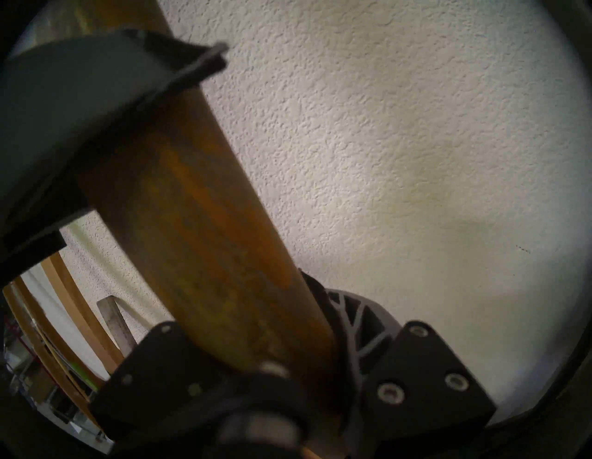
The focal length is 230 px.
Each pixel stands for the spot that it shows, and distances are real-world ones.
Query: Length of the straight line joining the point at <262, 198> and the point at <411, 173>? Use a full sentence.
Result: Measured in 3D, the distance from the point at <262, 198> to the point at <411, 173> is 9.5 centimetres.
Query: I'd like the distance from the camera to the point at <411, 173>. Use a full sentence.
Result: From where the picture was taken, the point at <411, 173> is about 12.6 centimetres away.
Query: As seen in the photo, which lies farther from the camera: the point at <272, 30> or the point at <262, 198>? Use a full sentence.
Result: Between the point at <272, 30> and the point at <262, 198>, the more distant from the lens is the point at <262, 198>.
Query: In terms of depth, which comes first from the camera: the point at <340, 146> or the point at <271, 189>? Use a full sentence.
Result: Depth-wise, of the point at <340, 146> and the point at <271, 189>, the nearer is the point at <340, 146>.
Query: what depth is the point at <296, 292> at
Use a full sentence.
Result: The point at <296, 292> appears at a camera distance of 6.7 centimetres.
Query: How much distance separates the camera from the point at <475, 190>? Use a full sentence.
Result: In this image, the depth of the point at <475, 190> is roughly 12.2 centimetres.
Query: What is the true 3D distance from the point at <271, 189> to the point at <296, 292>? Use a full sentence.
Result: Measured point to point, the point at <271, 189> and the point at <296, 292> are 9.5 centimetres apart.
